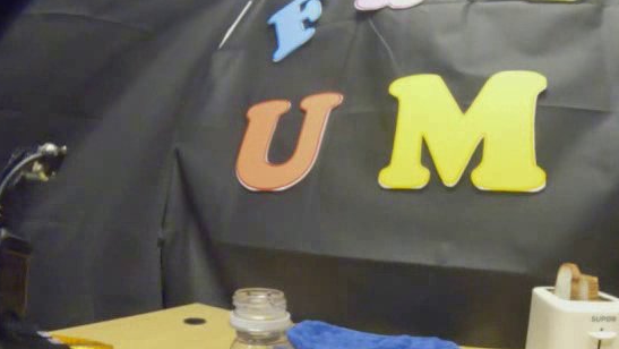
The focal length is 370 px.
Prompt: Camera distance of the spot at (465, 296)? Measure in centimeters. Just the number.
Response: 55.4

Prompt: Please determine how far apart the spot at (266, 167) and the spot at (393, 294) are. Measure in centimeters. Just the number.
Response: 47.5

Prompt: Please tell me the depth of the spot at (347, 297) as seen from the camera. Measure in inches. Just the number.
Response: 27.0

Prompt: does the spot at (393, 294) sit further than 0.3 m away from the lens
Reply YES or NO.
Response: YES

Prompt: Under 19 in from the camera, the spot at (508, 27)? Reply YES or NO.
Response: NO

